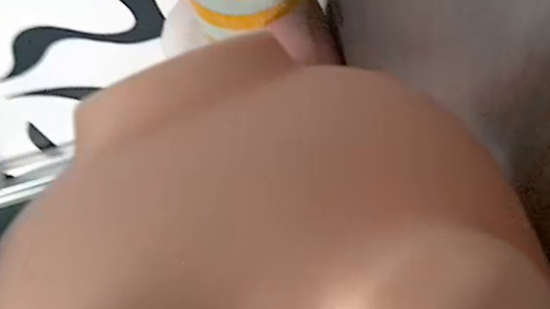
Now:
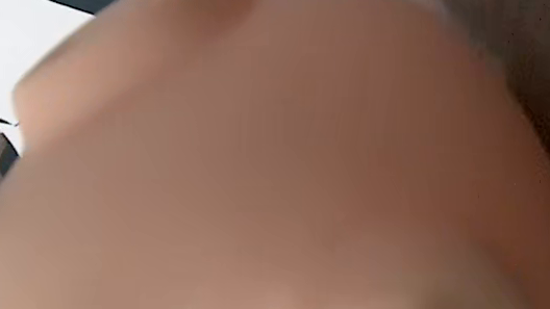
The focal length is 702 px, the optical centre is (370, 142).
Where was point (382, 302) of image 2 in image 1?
moved
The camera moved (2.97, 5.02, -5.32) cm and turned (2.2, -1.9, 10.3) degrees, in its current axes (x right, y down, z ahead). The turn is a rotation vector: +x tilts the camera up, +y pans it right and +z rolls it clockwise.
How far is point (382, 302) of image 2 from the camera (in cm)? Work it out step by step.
Same point in image 1: it moved, so can't triangulate
Estimated depth ~ 8.4 cm
